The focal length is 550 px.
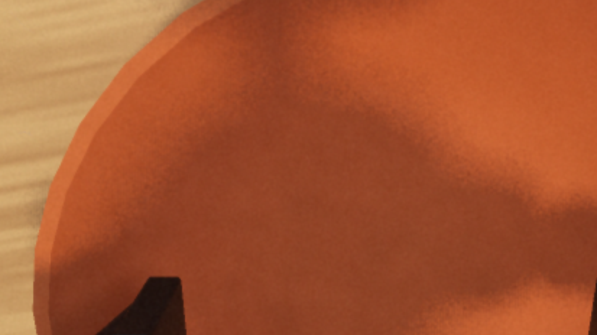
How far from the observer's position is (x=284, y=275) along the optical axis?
0.140 meters

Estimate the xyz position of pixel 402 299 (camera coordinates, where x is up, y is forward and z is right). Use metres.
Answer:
(-0.034, 0.140, 0.027)

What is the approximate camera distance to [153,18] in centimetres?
12.5

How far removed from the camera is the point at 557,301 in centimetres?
13.6

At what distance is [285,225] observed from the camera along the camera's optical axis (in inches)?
5.34

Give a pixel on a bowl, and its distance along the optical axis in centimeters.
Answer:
(434,176), 12.8 centimeters

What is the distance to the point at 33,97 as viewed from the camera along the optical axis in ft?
0.442

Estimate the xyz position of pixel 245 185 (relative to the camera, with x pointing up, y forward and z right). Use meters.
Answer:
(-0.004, 0.130, -0.012)

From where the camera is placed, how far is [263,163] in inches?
5.05

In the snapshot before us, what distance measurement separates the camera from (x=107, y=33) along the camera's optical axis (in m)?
0.128

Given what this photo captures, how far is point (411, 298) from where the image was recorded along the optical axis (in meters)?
0.139
